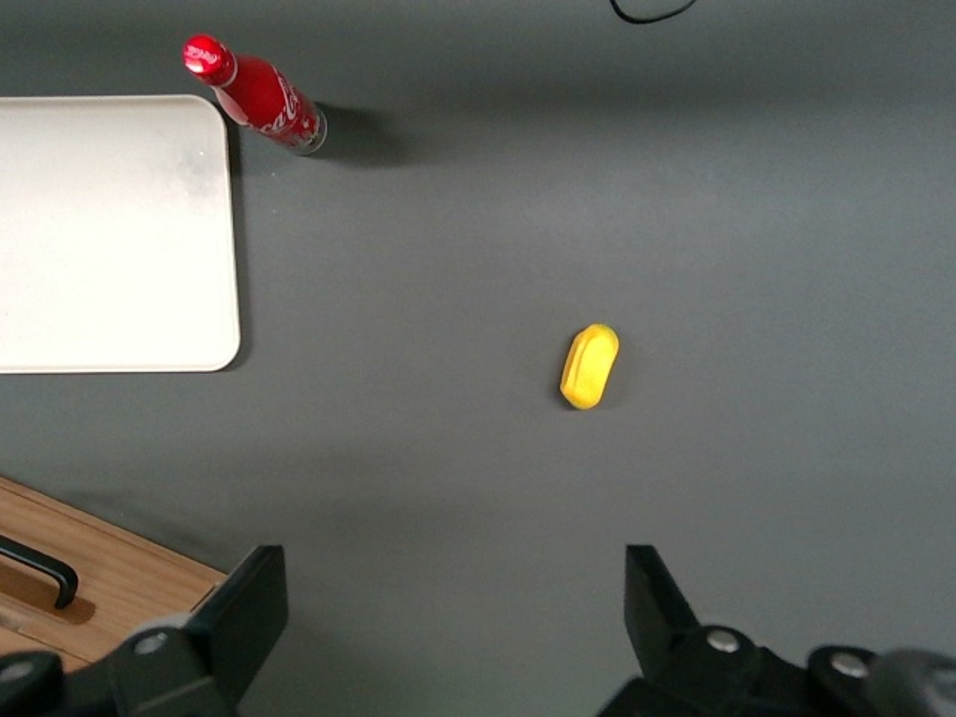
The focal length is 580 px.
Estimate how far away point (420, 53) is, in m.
0.55
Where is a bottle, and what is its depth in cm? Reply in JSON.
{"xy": [257, 96], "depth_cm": 42.8}
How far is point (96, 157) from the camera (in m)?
0.56
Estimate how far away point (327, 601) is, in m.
0.62
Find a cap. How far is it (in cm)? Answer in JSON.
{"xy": [206, 59], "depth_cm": 37.8}
